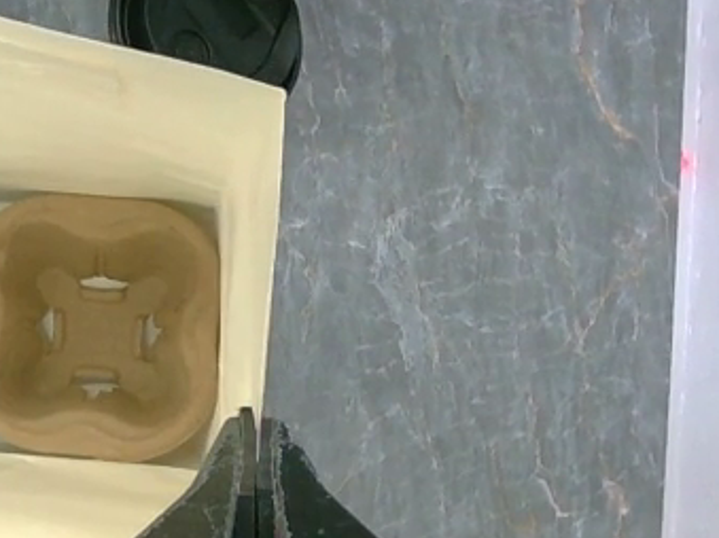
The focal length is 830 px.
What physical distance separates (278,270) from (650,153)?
1.082 feet

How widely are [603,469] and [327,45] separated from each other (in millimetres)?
357

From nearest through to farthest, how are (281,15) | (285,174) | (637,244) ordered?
(281,15) < (285,174) < (637,244)

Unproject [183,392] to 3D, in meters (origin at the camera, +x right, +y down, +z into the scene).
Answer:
(-0.070, 0.049, 0.322)

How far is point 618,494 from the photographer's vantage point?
621 mm

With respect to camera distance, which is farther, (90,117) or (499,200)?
(499,200)

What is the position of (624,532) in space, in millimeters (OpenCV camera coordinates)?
(195, 196, 622)

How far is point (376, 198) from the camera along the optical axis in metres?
0.520

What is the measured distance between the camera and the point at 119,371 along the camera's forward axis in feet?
1.084

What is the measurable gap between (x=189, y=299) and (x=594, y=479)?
39.2 cm

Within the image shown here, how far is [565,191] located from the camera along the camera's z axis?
1.992 ft

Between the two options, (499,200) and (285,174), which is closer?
(285,174)

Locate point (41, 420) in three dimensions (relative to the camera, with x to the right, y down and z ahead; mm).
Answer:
(-124, 59, 309)

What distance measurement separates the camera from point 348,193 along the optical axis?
20.03 inches

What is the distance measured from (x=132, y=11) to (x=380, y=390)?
10.68 inches

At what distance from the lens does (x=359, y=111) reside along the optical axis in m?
0.517

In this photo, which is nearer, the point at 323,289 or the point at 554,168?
the point at 323,289

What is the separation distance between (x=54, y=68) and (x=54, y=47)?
12 millimetres

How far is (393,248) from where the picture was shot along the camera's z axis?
52.5 cm

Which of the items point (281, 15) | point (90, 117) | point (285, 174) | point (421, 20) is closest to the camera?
point (90, 117)

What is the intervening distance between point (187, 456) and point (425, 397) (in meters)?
0.239

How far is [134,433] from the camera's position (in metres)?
0.315

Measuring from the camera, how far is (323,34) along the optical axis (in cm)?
50.6
